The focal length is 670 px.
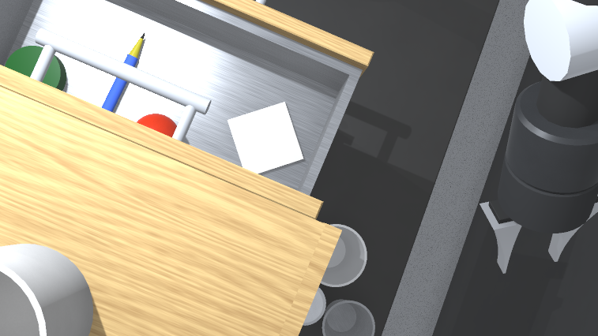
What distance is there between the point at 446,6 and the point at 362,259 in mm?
396

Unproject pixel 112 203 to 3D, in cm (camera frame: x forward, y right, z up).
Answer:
(38.2, -10.7, -2.1)

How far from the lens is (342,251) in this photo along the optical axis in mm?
947

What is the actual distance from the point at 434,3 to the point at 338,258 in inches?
15.56

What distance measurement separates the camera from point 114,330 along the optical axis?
14.90 inches

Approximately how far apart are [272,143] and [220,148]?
0.156 feet

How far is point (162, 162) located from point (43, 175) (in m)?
0.068

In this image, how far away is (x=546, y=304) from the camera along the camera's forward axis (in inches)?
44.46

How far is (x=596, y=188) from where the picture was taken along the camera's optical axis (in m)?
0.506

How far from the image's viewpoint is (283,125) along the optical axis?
1.987ft

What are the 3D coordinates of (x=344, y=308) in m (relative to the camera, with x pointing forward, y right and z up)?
(0.943, 0.063, -0.198)

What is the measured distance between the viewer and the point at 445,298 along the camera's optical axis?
1671 millimetres

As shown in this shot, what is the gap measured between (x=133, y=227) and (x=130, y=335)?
0.061 metres

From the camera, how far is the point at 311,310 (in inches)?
31.95

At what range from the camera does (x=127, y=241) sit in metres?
0.382

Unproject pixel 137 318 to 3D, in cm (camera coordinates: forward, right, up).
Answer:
(37.9, -9.2, -8.6)

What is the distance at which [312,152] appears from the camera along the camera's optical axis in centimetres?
61.0
